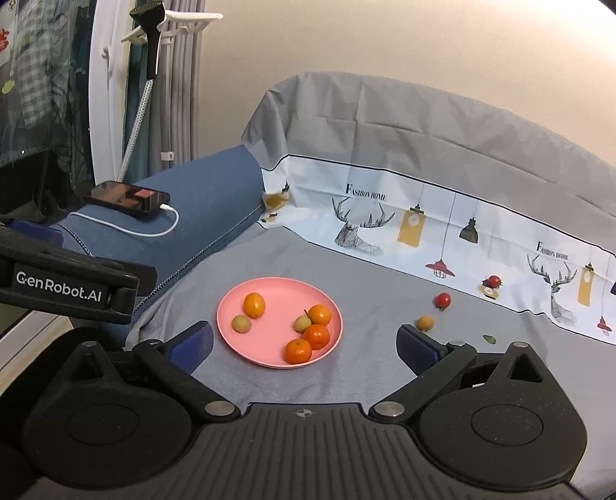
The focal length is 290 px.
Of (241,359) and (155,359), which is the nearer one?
(155,359)

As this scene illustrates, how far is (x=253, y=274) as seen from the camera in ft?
1.824

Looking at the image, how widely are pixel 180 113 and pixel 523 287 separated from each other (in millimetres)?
1286

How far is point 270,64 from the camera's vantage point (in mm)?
864

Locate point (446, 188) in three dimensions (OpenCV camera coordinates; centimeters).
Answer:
(38.1, -18.7, 70.0)

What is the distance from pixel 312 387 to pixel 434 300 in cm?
33.6

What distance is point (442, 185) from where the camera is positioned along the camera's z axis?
700mm

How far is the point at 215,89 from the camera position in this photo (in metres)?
0.984

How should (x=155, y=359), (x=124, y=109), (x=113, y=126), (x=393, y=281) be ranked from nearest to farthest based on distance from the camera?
1. (x=155, y=359)
2. (x=393, y=281)
3. (x=124, y=109)
4. (x=113, y=126)

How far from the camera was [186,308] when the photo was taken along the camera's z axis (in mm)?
443

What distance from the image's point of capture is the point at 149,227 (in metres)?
0.404

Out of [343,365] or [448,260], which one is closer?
[343,365]

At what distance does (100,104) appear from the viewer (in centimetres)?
80.9

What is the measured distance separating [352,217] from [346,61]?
523mm

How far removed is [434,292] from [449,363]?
564 millimetres

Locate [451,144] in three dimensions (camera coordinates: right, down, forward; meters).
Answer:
(0.394, -0.306, 0.663)

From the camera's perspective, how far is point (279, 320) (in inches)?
18.33

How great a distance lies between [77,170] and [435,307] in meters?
2.185

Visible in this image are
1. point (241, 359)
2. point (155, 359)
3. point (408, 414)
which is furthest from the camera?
point (241, 359)

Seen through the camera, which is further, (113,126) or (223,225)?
(113,126)

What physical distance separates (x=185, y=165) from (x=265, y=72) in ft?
1.794

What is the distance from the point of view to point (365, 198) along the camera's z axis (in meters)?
0.772

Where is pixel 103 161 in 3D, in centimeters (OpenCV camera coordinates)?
(-84.1, -40.3, 94.0)
